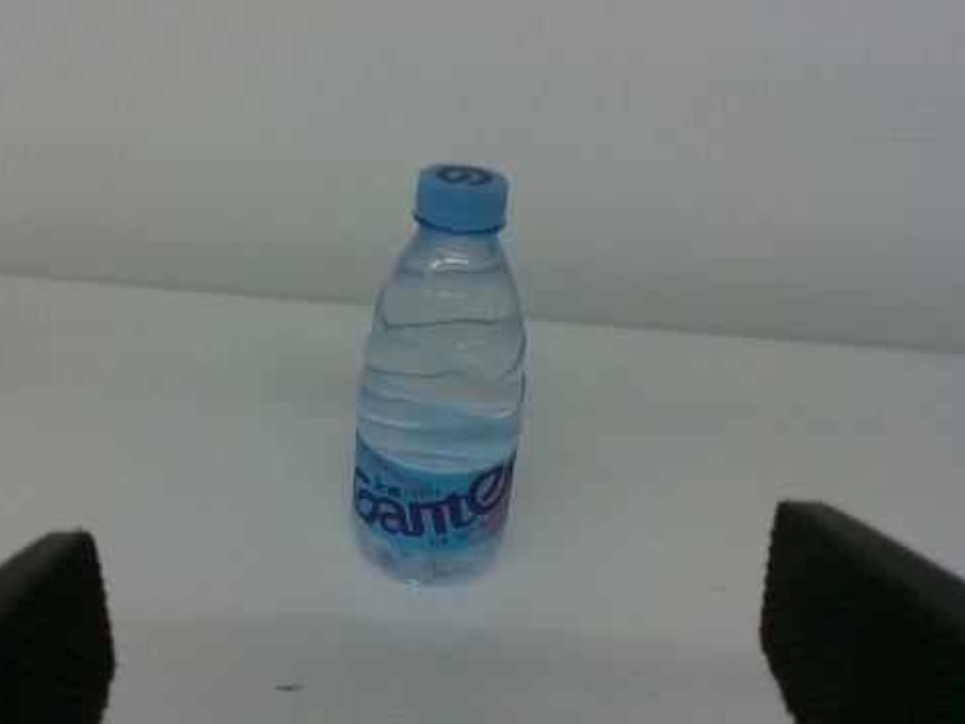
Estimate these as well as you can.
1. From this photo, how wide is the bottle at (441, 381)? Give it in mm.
around 60 mm
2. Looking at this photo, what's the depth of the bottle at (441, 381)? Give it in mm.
around 329 mm
